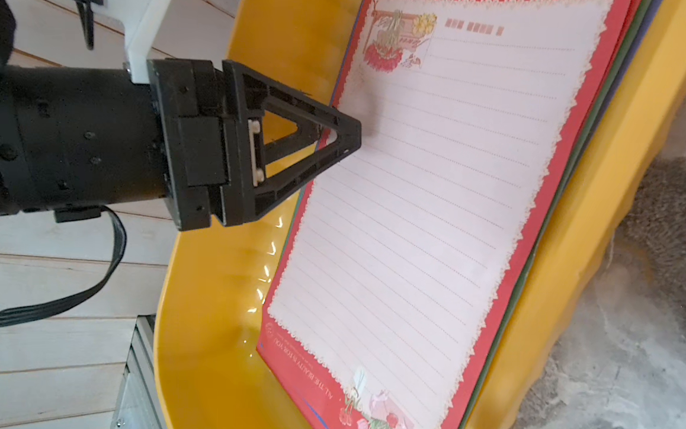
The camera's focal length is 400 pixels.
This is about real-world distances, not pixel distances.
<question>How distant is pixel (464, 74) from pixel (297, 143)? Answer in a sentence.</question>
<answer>As the crow flies, pixel (297, 143) to pixel (464, 74) is 0.09 meters.</answer>
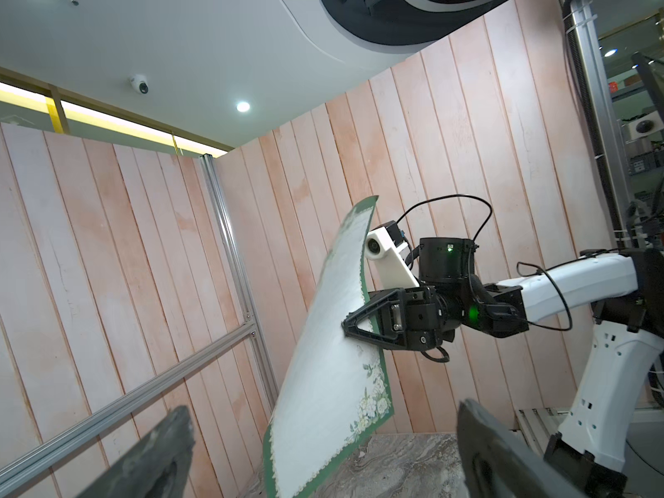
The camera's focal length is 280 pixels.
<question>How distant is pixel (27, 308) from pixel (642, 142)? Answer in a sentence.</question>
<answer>As the crow flies, pixel (642, 142) to pixel (27, 308) is 1.16 meters.</answer>
